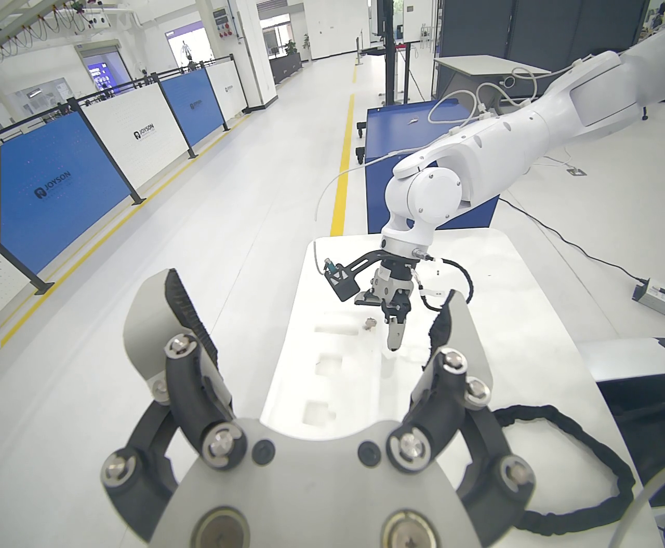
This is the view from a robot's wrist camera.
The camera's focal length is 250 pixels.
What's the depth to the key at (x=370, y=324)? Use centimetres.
The depth is 53.2 centimetres.
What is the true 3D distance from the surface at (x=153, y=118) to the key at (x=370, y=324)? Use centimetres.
It comes to 420.5 centimetres.
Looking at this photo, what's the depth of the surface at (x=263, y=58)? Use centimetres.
I'd say 513.2 centimetres.
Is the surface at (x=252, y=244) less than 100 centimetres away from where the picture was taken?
No.
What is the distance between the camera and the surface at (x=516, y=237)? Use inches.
Maybe 61.4 inches.
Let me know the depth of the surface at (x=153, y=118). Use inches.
126.0 inches or so.
